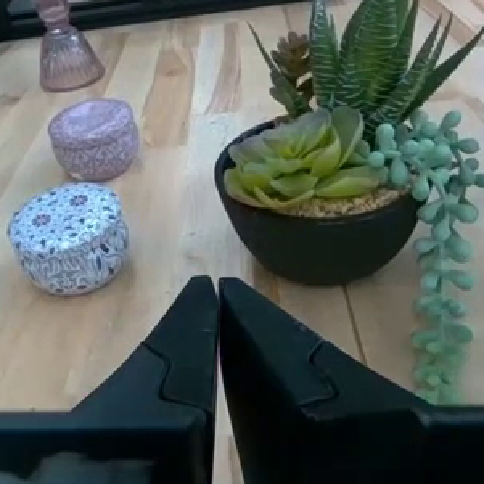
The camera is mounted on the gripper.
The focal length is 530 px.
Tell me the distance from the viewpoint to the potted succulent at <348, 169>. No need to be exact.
around 9 in
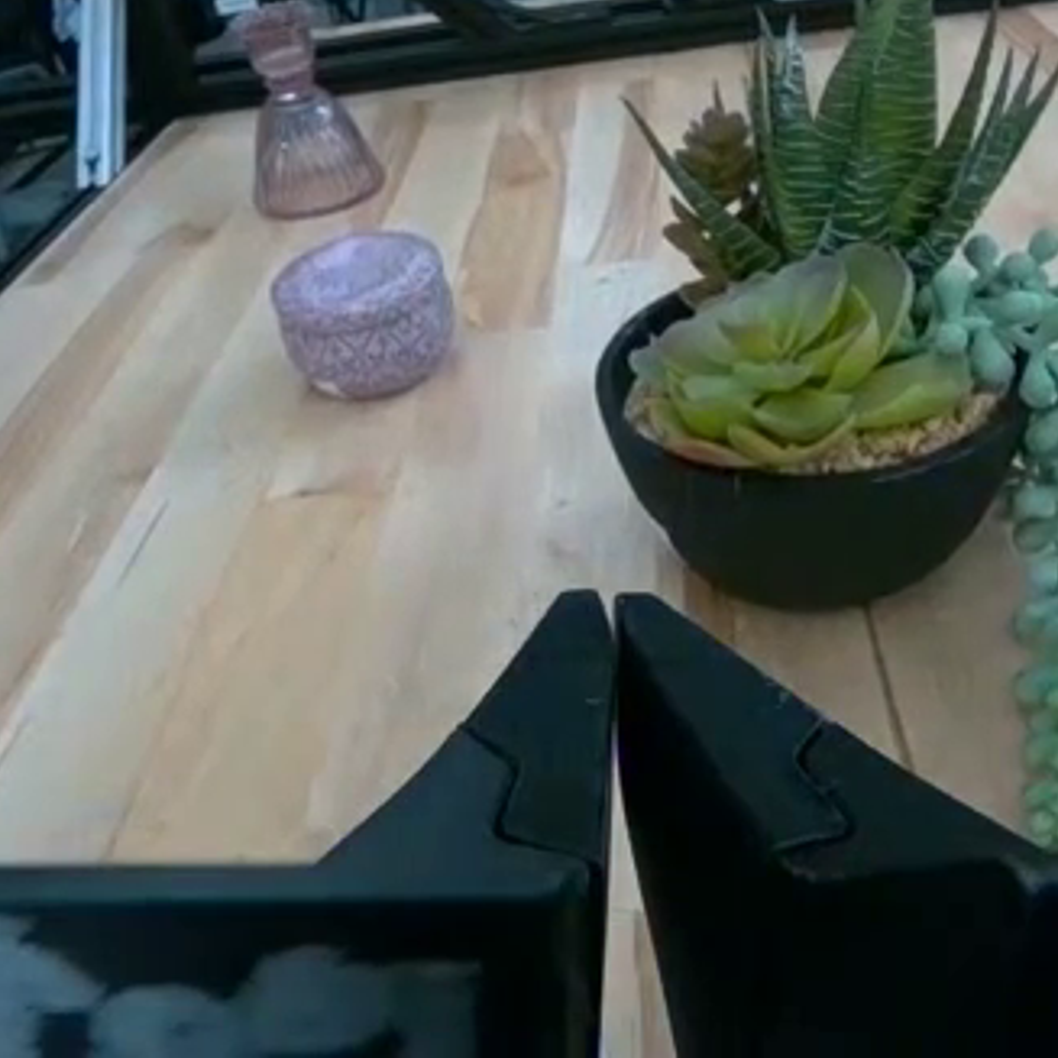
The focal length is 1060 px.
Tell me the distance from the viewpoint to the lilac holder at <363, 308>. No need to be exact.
around 14 in
